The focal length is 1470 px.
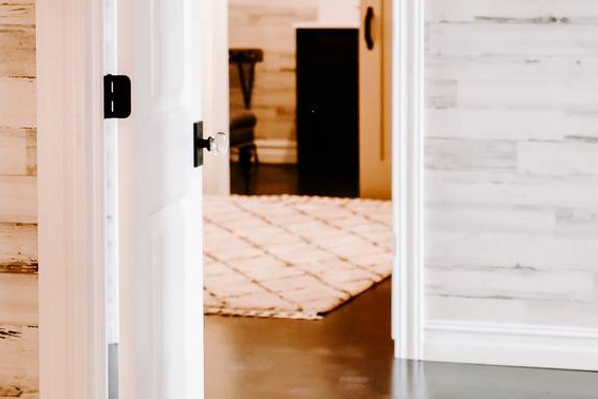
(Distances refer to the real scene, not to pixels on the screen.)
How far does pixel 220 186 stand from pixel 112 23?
22.3ft

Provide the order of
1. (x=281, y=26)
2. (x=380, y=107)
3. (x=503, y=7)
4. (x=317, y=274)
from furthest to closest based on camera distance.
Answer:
(x=281, y=26), (x=380, y=107), (x=317, y=274), (x=503, y=7)

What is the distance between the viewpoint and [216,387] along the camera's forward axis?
4950 millimetres

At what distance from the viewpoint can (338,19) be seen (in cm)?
1103

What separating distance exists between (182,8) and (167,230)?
488 mm

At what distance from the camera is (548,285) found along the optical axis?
530cm

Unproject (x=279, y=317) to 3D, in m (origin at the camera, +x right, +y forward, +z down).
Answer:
(-0.08, 6.05, 0.49)

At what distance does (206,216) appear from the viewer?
8.63 m

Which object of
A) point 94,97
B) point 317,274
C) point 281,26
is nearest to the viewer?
point 94,97

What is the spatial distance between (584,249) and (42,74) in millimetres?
2915

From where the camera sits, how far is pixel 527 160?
17.4 ft

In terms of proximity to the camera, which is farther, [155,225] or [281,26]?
[281,26]

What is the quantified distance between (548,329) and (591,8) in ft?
3.79

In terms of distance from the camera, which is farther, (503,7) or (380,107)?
(380,107)

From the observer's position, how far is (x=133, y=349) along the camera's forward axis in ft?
9.48

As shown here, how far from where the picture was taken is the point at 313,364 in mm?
5269

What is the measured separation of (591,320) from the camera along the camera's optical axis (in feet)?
17.3

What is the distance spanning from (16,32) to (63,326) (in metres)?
0.58

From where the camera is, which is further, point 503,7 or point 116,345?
point 503,7

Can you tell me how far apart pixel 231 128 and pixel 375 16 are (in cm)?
161

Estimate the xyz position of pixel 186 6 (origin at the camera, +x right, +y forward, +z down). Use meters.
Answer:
(-0.25, 3.20, -0.42)

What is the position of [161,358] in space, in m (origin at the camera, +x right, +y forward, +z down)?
(-0.29, 3.04, 0.33)

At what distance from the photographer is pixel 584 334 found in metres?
5.26
